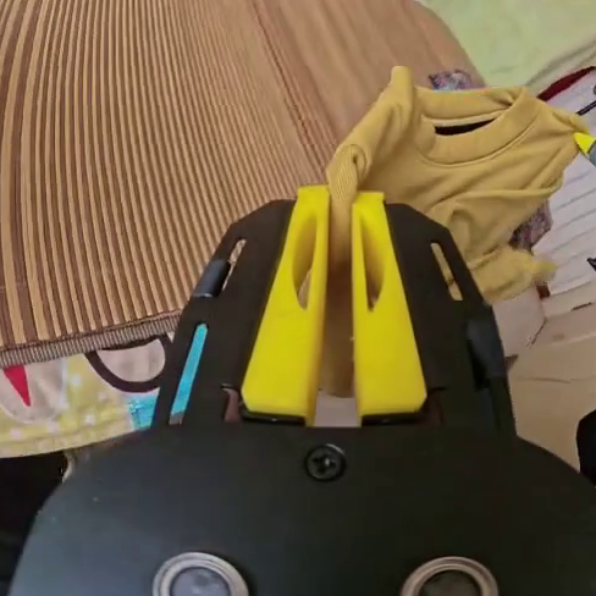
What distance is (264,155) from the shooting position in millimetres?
381

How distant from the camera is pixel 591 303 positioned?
205.4cm

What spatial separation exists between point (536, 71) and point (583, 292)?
5.715 ft

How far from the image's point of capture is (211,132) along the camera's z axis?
1.136 ft

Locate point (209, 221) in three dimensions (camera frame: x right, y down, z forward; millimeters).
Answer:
(-86, -69, 320)

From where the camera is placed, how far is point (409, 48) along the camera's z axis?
2.459ft

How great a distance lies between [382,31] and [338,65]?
33.6 cm

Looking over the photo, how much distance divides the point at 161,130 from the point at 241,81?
15.1 cm

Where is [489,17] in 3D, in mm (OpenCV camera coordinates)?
(1232, -1730, 1469)

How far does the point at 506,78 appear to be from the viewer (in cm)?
157.6

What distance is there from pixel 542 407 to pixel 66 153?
61.83 inches

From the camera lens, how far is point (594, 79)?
1.445 m

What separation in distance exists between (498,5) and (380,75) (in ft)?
6.272

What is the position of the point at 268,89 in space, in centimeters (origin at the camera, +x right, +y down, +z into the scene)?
(-4.7, -27.6, 40.7)

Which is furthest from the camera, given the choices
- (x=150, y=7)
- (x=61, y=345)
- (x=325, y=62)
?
(x=325, y=62)

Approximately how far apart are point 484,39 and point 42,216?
247.2cm

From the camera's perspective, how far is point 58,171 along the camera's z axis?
242 millimetres

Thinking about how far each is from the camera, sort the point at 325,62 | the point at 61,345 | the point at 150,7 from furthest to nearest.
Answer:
the point at 325,62
the point at 150,7
the point at 61,345

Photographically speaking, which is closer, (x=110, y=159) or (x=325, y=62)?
(x=110, y=159)

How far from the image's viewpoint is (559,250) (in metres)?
2.231

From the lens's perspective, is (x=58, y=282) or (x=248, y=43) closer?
(x=58, y=282)

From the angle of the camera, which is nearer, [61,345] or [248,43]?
[61,345]

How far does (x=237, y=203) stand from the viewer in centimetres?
34.5
